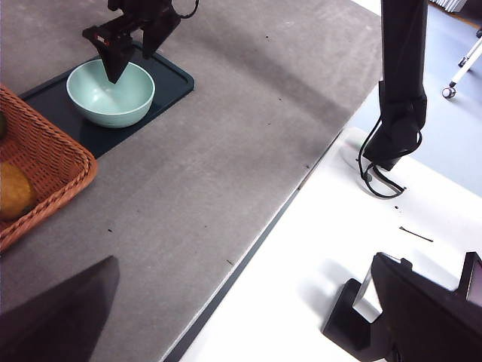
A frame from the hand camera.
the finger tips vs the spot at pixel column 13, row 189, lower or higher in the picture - Lower
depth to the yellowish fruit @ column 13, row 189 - 15.2 inches
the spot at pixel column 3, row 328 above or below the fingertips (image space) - Below
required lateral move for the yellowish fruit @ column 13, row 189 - Left
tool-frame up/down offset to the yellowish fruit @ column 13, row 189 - 2.8 inches down
